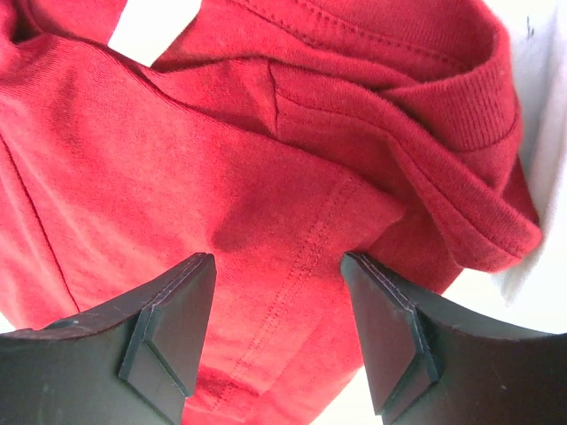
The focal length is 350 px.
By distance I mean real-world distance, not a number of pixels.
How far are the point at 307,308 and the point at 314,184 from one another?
0.199 feet

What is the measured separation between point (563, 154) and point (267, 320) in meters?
0.128

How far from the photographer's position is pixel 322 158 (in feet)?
0.400

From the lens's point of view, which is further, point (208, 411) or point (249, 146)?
point (208, 411)

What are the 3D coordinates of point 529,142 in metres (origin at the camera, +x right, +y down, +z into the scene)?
(0.075, -0.023, 0.105)

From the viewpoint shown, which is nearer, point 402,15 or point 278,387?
point 402,15

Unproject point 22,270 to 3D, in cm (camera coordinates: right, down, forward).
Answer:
(-15.6, 3.2, 20.3)

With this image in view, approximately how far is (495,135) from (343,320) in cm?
9.9

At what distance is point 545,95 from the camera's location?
3.84 inches

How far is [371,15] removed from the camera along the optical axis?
94 mm

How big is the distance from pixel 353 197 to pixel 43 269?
0.181 meters

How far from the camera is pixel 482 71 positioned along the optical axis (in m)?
0.088

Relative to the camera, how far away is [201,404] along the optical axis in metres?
0.204

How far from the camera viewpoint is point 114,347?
0.064m

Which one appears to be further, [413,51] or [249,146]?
[249,146]

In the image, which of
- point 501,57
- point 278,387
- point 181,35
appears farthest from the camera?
point 278,387

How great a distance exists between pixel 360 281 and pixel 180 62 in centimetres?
10.0

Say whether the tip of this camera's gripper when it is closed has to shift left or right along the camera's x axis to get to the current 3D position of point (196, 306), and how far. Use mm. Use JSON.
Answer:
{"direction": "left", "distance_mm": 28}

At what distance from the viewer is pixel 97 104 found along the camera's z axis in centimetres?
13.4

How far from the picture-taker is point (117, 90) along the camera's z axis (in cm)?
13.1

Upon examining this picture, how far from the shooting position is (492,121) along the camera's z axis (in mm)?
94

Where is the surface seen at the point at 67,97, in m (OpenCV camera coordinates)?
(-0.085, -0.047, 0.134)

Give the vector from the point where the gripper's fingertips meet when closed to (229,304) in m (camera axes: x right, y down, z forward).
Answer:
(-0.023, 0.022, 0.013)

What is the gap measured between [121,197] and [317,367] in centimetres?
12.5

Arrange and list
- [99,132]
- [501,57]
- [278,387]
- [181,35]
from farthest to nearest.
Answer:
[278,387]
[99,132]
[181,35]
[501,57]

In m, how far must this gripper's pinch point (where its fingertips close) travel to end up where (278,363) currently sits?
0.069

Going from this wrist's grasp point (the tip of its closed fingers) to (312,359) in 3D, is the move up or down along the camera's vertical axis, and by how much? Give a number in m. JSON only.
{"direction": "down", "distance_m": 0.054}
